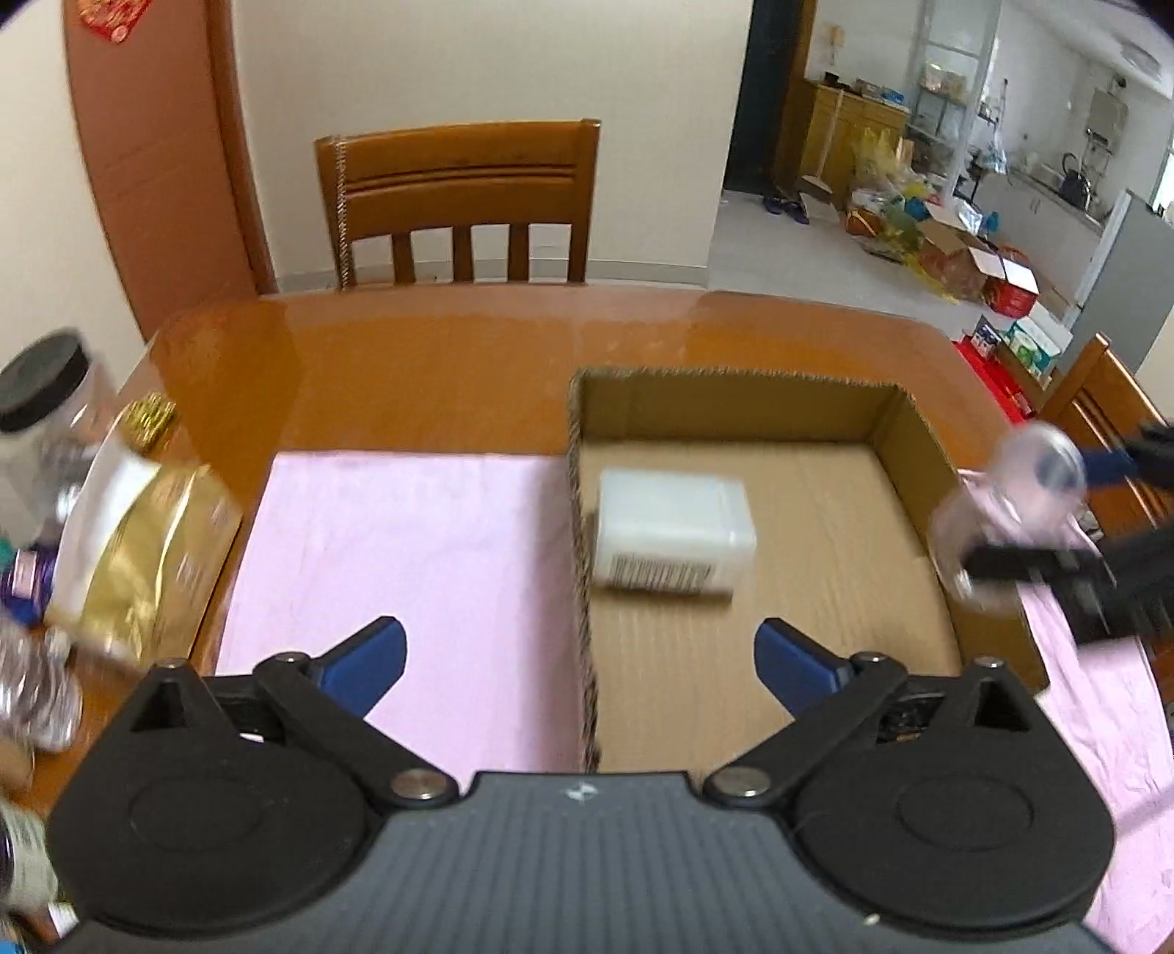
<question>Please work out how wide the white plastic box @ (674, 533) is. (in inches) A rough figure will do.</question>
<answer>3</answer>
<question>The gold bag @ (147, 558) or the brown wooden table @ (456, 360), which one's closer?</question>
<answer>gold bag</answer>
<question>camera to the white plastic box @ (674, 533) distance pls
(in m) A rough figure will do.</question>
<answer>0.27</answer>
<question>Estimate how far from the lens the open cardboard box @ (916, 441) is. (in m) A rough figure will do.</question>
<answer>0.33</answer>
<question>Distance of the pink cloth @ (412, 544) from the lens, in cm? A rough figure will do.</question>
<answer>32</answer>
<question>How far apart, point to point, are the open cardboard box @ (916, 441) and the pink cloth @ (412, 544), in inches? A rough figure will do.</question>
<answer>14</answer>
